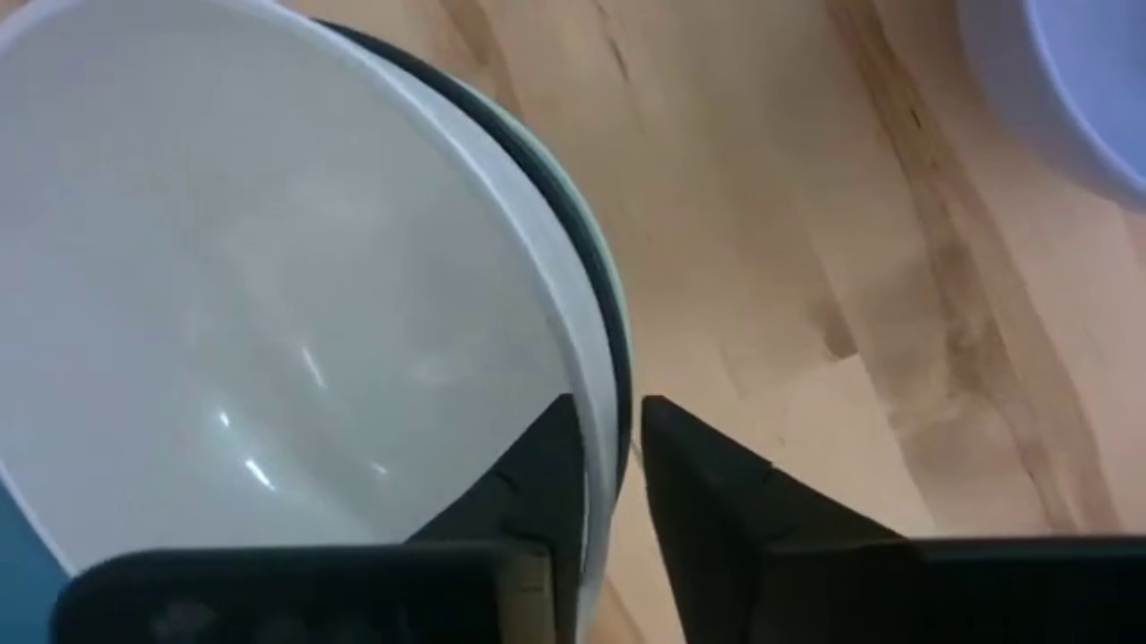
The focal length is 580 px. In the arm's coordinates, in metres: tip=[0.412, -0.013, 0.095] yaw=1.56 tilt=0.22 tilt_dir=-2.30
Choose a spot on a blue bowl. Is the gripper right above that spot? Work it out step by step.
Blue bowl: at (1087, 70)
Where the gripper would land: (627, 420)
Gap right in the picture ≈ 0.126 m
Gap up in the picture ≈ 0.077 m
Picture right, in the arm's axes = (cos(yaw), sin(yaw)) = (cos(1.56), sin(1.56)) = (0.011, 1.000)
Picture up, in the arm's axes = (-sin(yaw), cos(yaw)) = (-1.000, 0.011)
Move = gap right × picture right + gap up × picture up = 0.126 × (0.011, 1.000) + 0.077 × (-1.000, 0.011) = (-0.076, 0.127) m
New position = tip + move = (0.412, -0.013) + (-0.076, 0.127) = (0.336, 0.114) m
Distance to move = √((-0.076)² + 0.127²) = 0.148 m
Lined up (within 0.02 m)? 0.148 ≥ 0.02, so no
